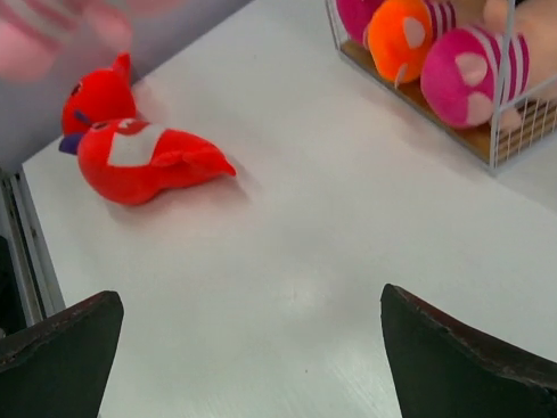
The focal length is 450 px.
To retreat from the pink animal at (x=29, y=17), should a gripper at the image's centre head right or left in the picture?
right
For the toy and the pink animal to be equally far from the camera by moving only the pink animal, should the pink animal go toward the camera or away from the camera?
away from the camera
Was the camera aimed too far left to have the toy centred?
no
If the camera pans left, does the pink animal leave the frame earlier or later than whatever is at the centre right now?
later
Looking at a transparency of this image from the side where it reads correctly, is the toy to the right or left?
left
